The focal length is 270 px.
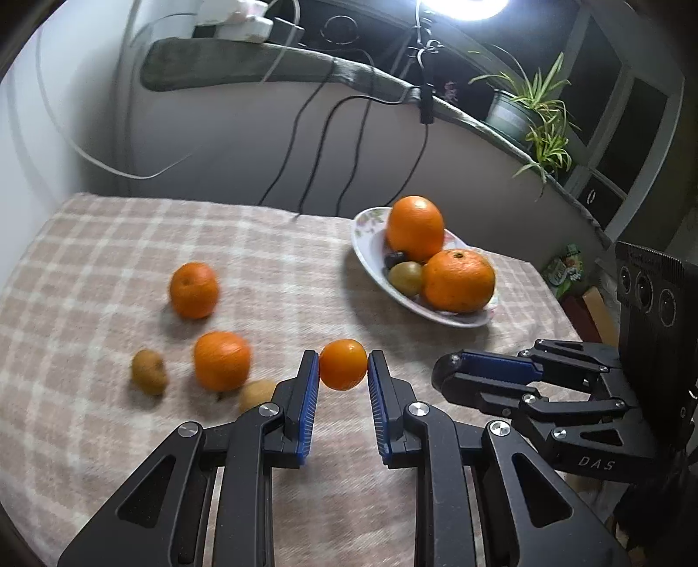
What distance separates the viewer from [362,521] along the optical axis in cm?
11.2

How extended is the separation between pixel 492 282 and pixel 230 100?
402 mm

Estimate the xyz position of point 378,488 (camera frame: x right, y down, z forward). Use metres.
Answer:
(0.021, 0.120, 0.129)

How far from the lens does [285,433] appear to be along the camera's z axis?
73 mm

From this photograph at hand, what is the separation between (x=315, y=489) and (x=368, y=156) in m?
0.439

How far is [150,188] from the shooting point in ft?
1.132

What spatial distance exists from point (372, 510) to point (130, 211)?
33.9 cm

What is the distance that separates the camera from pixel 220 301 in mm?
189

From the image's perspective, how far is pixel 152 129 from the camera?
0.912 feet

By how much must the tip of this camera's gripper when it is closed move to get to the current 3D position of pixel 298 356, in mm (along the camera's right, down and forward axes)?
(-32, 11, 51)

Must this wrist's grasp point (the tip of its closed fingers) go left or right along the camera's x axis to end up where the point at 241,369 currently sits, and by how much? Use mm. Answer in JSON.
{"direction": "left", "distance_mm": 58}

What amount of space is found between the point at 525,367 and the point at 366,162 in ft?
1.269

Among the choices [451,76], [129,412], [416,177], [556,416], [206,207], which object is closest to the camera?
[556,416]

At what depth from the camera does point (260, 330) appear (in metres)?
0.185

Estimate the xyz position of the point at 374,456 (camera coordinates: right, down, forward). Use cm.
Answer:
(1.9, 10.5, 14.5)

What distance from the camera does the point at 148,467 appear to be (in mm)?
46

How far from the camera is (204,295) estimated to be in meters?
0.162

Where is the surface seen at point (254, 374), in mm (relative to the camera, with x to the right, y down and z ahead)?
(-58, 54, 162)

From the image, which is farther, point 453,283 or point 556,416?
point 453,283

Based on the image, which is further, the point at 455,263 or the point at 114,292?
the point at 455,263

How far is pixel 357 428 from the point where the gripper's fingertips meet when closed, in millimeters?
61

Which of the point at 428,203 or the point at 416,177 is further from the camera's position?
the point at 416,177

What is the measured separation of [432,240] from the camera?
0.854 ft

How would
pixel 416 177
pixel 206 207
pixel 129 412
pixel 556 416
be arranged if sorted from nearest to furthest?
pixel 556 416 < pixel 129 412 < pixel 206 207 < pixel 416 177

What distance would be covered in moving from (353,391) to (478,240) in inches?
21.82

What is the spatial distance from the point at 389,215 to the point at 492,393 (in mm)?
216

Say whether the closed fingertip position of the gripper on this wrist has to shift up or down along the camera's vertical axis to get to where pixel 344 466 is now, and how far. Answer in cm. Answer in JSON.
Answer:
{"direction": "down", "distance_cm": 7.0}
